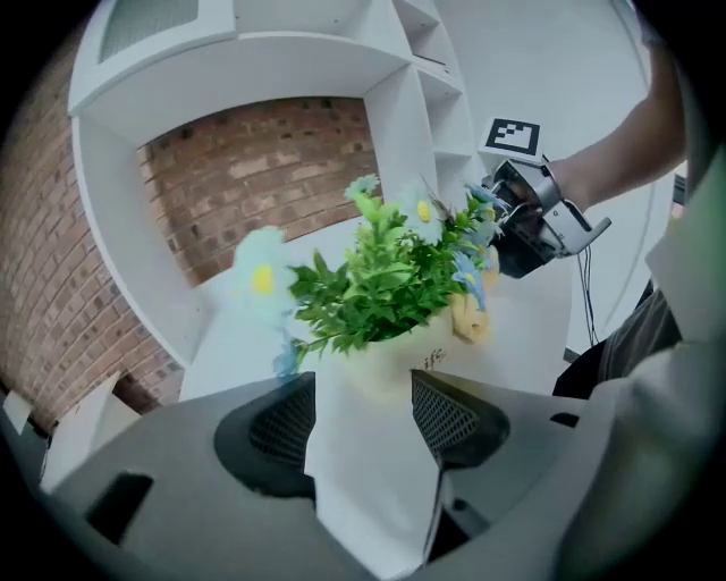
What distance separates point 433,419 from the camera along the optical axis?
69 millimetres

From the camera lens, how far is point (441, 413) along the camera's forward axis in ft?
0.209

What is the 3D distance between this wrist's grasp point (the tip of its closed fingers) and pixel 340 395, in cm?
8.6

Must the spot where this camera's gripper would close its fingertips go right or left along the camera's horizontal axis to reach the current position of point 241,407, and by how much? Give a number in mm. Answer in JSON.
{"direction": "left", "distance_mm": 52}

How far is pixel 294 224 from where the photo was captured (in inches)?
21.14

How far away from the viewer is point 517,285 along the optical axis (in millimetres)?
240

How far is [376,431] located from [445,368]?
95 millimetres

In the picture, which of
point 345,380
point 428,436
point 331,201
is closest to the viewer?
point 428,436

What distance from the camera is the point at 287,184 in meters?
0.476

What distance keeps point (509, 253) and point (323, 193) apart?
0.581 metres

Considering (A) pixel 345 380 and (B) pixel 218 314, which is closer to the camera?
(A) pixel 345 380

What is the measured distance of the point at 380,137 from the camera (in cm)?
46.1

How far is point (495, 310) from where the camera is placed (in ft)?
0.692

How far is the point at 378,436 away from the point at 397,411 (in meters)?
0.029

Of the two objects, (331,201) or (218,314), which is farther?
(331,201)

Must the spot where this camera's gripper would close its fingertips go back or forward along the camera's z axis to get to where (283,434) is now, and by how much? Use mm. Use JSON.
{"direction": "back", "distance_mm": 54}

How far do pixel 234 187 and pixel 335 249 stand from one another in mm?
375

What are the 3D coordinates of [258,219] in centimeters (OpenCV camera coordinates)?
(-33.4, -21.8, 46.6)

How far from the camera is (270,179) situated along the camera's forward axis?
0.441 meters

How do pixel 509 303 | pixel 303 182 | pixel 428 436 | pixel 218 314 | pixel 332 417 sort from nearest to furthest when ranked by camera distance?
1. pixel 428 436
2. pixel 332 417
3. pixel 509 303
4. pixel 218 314
5. pixel 303 182

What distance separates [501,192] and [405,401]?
227 millimetres

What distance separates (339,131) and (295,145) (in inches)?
7.03

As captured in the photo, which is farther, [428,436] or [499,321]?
[499,321]

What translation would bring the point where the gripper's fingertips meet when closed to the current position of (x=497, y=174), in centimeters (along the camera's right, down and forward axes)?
(12.1, -16.5, 1.3)

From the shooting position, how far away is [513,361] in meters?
0.145

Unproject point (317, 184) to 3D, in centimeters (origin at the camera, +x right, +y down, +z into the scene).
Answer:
(-16.4, -36.2, 52.8)

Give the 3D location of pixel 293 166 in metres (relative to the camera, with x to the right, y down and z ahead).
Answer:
(-0.230, -0.398, 0.461)
